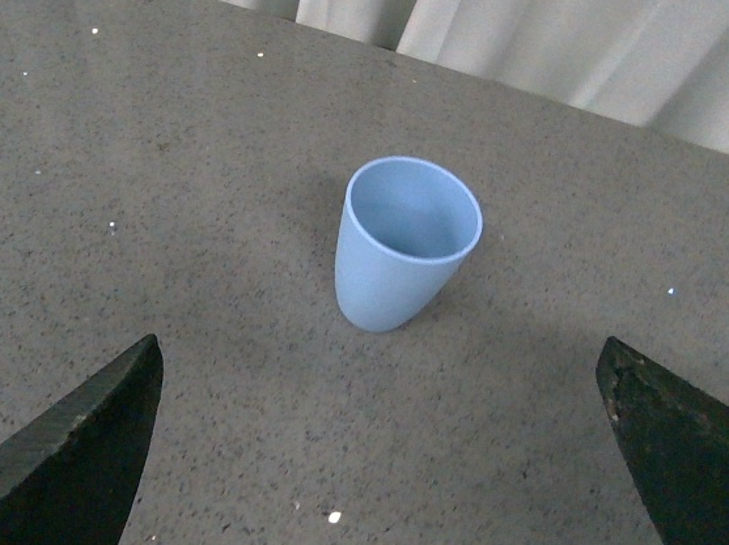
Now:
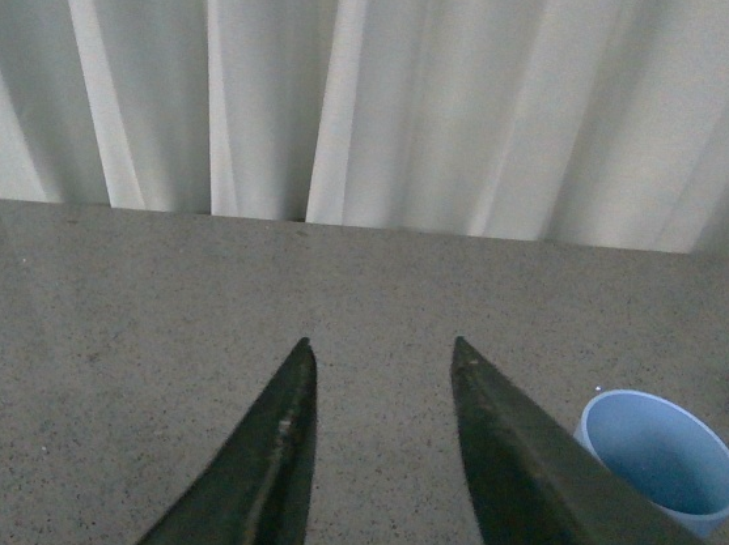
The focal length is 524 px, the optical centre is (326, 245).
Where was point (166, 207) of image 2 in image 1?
[248, 3]
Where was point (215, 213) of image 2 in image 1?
[300, 21]
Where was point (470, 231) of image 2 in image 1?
[572, 101]
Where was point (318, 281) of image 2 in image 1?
[401, 118]
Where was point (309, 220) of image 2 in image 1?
[401, 50]
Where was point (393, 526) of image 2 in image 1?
[441, 369]
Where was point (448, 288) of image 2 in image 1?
[537, 155]
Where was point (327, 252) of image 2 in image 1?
[415, 90]
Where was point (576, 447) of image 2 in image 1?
on the gripper
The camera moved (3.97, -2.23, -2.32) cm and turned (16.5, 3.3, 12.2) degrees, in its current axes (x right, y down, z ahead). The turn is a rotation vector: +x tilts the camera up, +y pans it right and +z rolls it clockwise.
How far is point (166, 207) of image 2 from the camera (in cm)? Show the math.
Same point in image 1: (248, 3)
Lens distortion: small
Without the rotation = (248, 3) rotated by (-16.5, -3.3, -12.2) degrees = (193, 189)
Shift in x = 193 − 166 = 27 px
Pixels from centre = 193 − 326 = -133 px
Depth = (focal length × move right − pixels from centre × move ahead) ÷ shift = (524 × 3.97 − (-133) × (-2.32)) ÷ 27 = (2080.28 − 308.56) ÷ 27 = 1771.72 ÷ 27 = 65.6 cm
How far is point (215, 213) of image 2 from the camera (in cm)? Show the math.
Same point in image 1: (300, 21)
Lens distortion: small
Without the rotation = (300, 21) rotated by (-16.5, -3.3, -12.2) degrees = (244, 195)
Shift in x = 244 − 215 = 29 px
Pixels from centre = 244 − 326 = -82 px
Depth = (focal length × move right − pixels from centre × move ahead) ÷ shift = (524 × 3.97 − (-82) × (-2.32)) ÷ 29 = (2080.28 − 190.24) ÷ 29 = 1890.04 ÷ 29 = 65.2 cm
